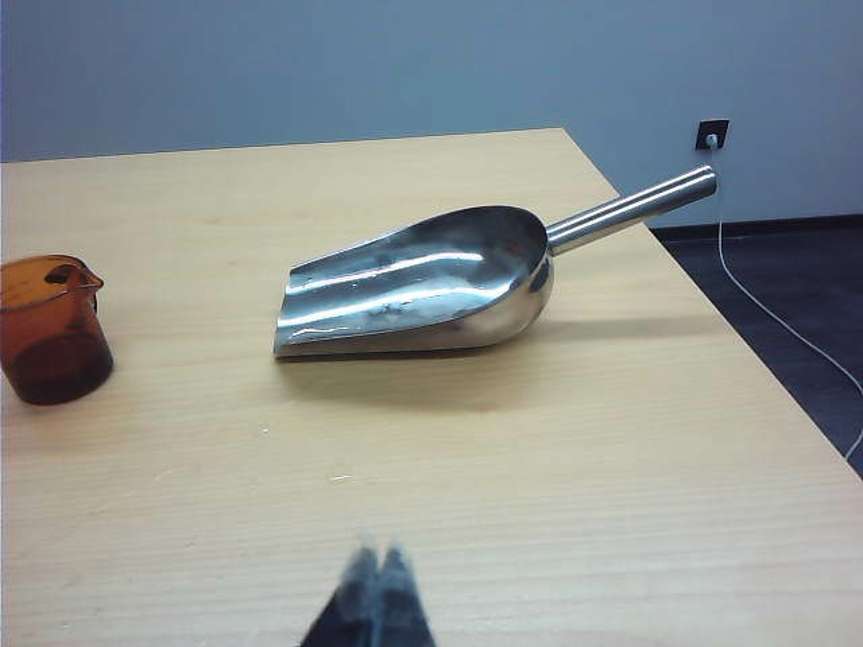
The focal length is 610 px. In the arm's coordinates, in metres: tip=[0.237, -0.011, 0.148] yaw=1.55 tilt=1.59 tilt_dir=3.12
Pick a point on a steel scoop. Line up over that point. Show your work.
Steel scoop: at (418, 283)
Going straight down, the gripper lands: below the image
Offset right in the image ≈ -0.015 m
Offset up in the image ≈ 0.277 m
Image right, in the arm's axes = (cos(yaw), sin(yaw)) = (cos(1.55), sin(1.55)) = (0.021, 1.000)
Image up, in the arm's axes = (-sin(yaw), cos(yaw)) = (-1.000, 0.021)
Move = offset right · image right + offset up · image up = -0.015 · (0.021, 1.000) + 0.277 · (-1.000, 0.021) = (-0.277, -0.009) m
New position = tip + move = (0.237, -0.011) + (-0.277, -0.009) = (-0.040, -0.020) m
Distance to move = √((-0.277)² + (-0.009)²) = 0.277 m
Lined up to begin with (within 0.02 m)? 0.277 ≥ 0.02, so no
